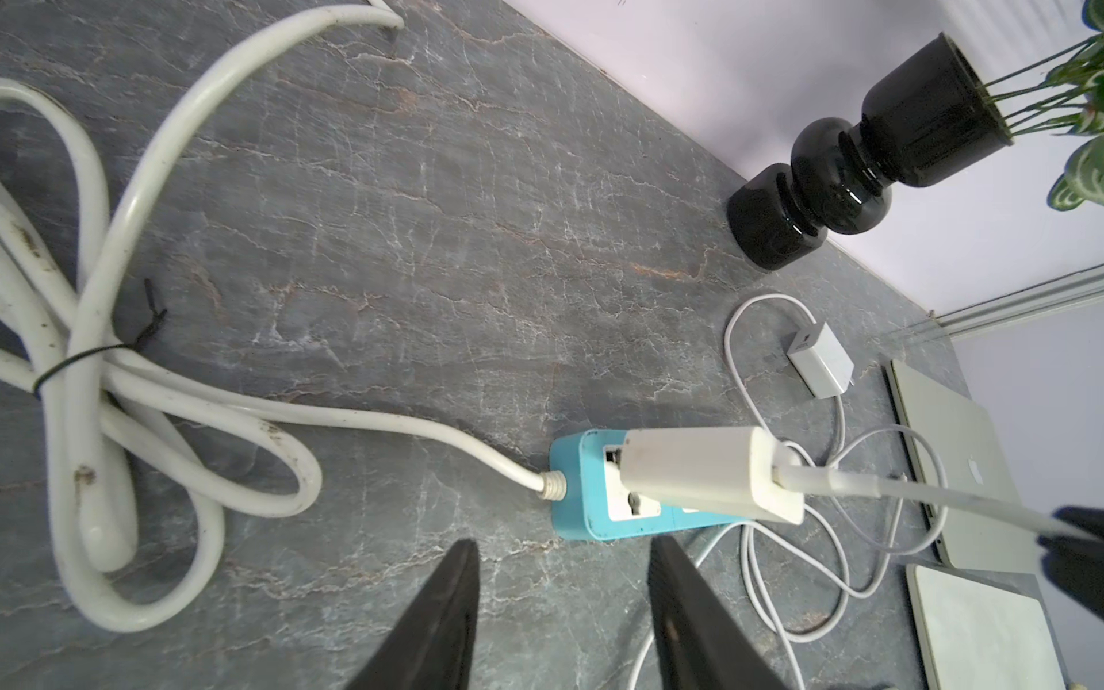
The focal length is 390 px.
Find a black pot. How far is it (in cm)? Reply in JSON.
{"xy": [929, 127], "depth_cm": 27.9}
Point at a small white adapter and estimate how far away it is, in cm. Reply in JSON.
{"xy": [707, 468], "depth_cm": 16.0}
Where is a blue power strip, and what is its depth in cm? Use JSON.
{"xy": [577, 456], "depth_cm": 19.5}
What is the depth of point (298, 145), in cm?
20.2
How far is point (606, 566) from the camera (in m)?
0.213
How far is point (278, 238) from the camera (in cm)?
18.3
